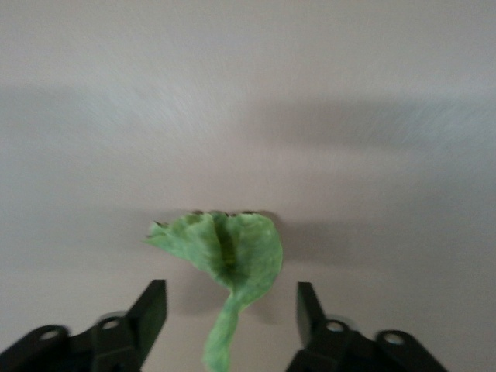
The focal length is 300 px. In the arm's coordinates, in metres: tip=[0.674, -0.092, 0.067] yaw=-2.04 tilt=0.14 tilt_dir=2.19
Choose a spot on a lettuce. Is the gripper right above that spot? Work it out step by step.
Lettuce: at (225, 256)
Spot straight below the gripper: (239, 267)
Offset right in the image ≈ -0.010 m
Offset up in the image ≈ 0.008 m
Image right, in the arm's axes = (cos(yaw), sin(yaw)) = (cos(-2.04), sin(-2.04)) = (-0.452, -0.892)
Image up, in the arm's axes = (-sin(yaw), cos(yaw)) = (0.892, -0.452)
Move = offset right × image right + offset up × image up = -0.010 × (-0.452, -0.892) + 0.008 × (0.892, -0.452) = (0.012, 0.005) m
Goal = tip + move = (0.674, -0.092) + (0.012, 0.005) = (0.686, -0.087) m
Distance to move = √(0.012² + 0.005²) = 0.013 m
Lined up (within 0.02 m)? 0.013 < 0.02, so yes
